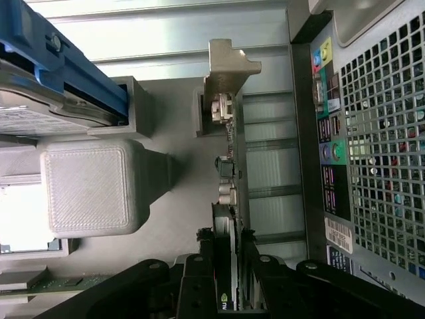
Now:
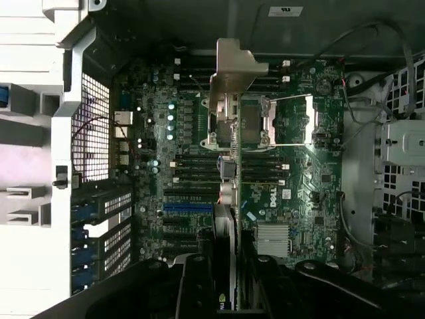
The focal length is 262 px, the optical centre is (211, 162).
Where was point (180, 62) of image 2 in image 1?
out of view
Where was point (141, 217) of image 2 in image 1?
hidden
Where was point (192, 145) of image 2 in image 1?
out of view
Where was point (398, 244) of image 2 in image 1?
out of view
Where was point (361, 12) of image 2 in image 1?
out of view
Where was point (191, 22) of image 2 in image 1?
out of view
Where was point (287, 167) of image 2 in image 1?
out of view
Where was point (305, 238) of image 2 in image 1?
out of view
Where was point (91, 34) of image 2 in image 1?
out of view
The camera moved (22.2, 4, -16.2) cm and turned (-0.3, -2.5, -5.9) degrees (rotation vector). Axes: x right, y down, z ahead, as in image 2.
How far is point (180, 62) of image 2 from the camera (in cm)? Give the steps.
Match in image 1: out of view, so can't triangulate
Depth by eye ≈ 34.7 cm
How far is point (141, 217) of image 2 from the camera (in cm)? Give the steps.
Match in image 1: hidden, so can't triangulate
Depth by eye ≈ 36.2 cm
